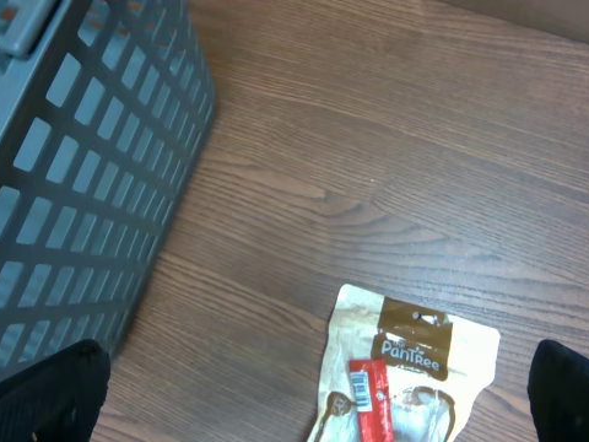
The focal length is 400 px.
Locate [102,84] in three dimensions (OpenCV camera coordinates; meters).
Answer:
(-0.110, -0.079, 0.234)

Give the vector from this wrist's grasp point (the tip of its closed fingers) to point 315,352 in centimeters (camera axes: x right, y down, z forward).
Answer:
(1.8, 9.5, 29.5)

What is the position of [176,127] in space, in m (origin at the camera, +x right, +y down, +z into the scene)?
(-0.100, -0.080, 0.343)

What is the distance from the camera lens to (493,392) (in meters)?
0.363

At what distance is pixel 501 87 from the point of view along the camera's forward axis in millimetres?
418

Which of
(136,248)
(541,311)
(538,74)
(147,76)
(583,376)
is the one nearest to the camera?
(583,376)

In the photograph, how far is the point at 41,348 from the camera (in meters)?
0.256

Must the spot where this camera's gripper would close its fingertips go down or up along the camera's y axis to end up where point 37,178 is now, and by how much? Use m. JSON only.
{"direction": "up", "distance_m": 0.055}

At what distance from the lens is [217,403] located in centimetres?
39.2

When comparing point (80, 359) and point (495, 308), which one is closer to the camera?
point (80, 359)

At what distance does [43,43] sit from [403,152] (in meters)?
0.331

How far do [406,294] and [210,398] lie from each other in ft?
0.718

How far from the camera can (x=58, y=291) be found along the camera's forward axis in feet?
0.838

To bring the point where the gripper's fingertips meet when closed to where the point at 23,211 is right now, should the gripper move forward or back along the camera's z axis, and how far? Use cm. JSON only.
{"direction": "forward", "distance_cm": 10.9}

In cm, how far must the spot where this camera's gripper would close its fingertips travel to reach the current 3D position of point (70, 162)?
19.4

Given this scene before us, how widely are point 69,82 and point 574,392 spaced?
25.3 centimetres

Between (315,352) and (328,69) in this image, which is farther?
(328,69)

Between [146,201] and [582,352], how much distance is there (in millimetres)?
419

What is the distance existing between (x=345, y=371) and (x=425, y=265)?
0.423 feet

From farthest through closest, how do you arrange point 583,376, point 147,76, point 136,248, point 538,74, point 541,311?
point 538,74, point 541,311, point 136,248, point 147,76, point 583,376

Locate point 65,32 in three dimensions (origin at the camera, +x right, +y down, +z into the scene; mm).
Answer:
(-100, -82, 177)

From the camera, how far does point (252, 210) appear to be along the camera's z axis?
1.393 feet

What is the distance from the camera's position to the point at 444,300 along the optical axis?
38.4 centimetres

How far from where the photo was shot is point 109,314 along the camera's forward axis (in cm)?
33.8

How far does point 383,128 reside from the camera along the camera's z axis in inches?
16.73

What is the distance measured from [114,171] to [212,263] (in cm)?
16.8

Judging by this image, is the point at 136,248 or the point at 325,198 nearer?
the point at 136,248
